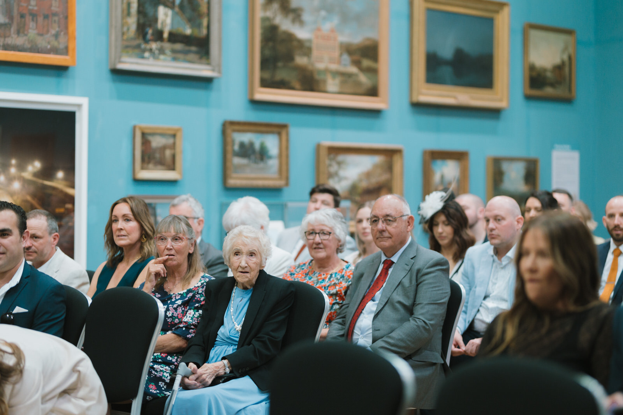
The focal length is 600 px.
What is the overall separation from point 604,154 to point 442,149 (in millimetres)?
2696

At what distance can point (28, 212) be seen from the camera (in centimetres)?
540

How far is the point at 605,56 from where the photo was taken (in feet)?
28.8

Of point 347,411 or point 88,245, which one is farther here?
point 88,245

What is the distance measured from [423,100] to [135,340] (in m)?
5.35

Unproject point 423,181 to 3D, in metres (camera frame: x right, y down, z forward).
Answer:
(1.46, -0.34, 7.87)

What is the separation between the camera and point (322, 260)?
4.67m

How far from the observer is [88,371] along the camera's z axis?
8.71 feet

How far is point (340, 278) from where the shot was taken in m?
4.56

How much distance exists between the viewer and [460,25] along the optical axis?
312 inches

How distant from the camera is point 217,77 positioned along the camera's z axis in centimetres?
668

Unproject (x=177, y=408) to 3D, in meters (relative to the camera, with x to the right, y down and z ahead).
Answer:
(-0.79, 1.19, 3.56)

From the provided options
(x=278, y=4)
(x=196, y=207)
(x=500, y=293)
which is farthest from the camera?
(x=278, y=4)

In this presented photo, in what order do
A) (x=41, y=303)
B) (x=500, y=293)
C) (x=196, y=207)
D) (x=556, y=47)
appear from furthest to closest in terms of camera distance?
(x=556, y=47)
(x=196, y=207)
(x=500, y=293)
(x=41, y=303)

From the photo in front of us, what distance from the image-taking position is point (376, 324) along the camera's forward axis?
12.9 ft

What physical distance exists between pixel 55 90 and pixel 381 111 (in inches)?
150

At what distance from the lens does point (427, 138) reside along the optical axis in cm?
791

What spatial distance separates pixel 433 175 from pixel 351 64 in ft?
6.01

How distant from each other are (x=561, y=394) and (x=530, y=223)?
2.31ft

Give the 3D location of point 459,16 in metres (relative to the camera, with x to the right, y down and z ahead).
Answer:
(1.94, -2.51, 7.91)

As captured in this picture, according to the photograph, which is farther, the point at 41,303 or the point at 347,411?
the point at 41,303

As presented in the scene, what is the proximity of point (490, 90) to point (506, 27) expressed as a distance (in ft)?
2.90
